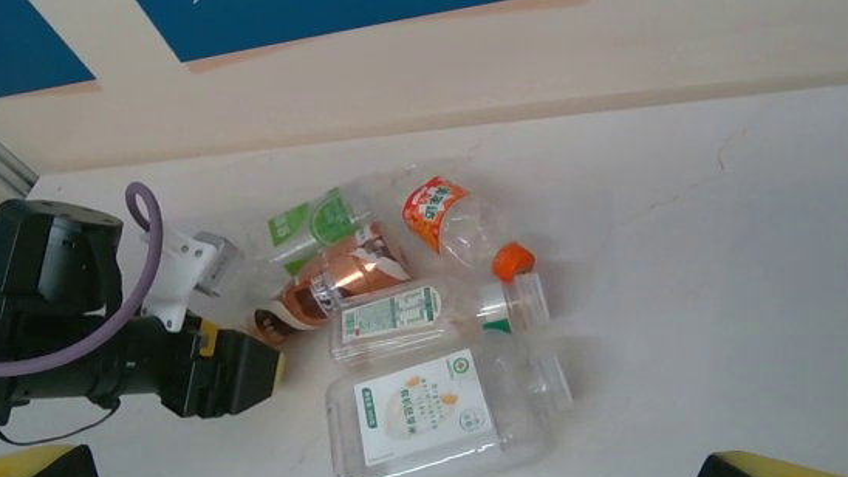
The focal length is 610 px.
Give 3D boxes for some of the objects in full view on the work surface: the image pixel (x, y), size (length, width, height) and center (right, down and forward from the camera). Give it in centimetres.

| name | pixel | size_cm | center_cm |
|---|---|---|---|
| bottle with green label | [367, 330] | [15.8, 4.7, 5.8] | [1.3, 6.7, 46.1] |
| clear plastic bottle | [460, 226] | [13.9, 5.4, 5.7] | [3.1, -0.2, 50.9] |

